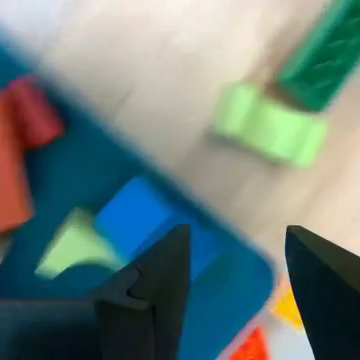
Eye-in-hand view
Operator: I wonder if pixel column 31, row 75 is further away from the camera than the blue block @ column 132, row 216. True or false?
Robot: True.
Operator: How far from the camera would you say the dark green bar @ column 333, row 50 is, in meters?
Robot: 0.182m.
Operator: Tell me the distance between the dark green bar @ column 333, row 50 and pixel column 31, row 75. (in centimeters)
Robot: 16.7cm.
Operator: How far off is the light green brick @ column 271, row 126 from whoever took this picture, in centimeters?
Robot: 19.3cm.
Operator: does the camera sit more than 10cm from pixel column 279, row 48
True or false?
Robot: True.
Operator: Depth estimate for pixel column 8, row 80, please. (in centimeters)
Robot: 16.8cm.
